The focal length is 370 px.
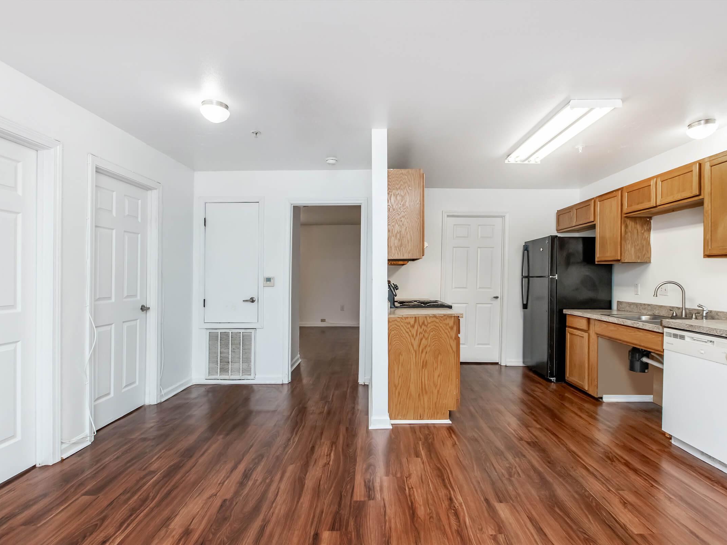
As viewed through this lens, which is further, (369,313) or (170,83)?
(369,313)

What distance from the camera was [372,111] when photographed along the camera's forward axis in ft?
8.68

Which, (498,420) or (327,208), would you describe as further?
(327,208)

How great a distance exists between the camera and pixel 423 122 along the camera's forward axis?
2817 mm

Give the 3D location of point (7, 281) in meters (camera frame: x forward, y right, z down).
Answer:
(2.24, -2.06, 0.05)

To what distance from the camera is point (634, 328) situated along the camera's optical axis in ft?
10.1

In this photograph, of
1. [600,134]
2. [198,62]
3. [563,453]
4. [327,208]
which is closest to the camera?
[198,62]

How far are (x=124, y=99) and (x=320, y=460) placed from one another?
270cm

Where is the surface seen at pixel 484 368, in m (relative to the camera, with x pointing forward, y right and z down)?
(4.79, 1.58, 1.25)

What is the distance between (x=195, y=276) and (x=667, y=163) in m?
4.90

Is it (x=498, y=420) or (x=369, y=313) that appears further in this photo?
(x=369, y=313)

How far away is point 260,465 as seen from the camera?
2.39 metres

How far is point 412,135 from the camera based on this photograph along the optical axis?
121 inches

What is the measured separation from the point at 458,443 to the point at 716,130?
3.20m

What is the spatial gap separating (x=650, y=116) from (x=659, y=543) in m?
2.65

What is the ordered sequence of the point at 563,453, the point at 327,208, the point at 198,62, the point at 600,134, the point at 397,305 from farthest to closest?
the point at 327,208 > the point at 397,305 > the point at 600,134 > the point at 563,453 > the point at 198,62

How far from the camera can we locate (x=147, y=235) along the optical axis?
3.49 meters

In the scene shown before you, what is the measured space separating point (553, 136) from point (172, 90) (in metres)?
2.69

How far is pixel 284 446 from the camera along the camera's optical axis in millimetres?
2654

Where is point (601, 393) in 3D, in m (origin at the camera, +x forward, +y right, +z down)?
(3.57, 2.32, 1.18)

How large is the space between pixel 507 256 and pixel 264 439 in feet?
12.3

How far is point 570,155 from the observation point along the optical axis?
3488 mm

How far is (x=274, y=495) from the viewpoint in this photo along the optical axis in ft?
6.78
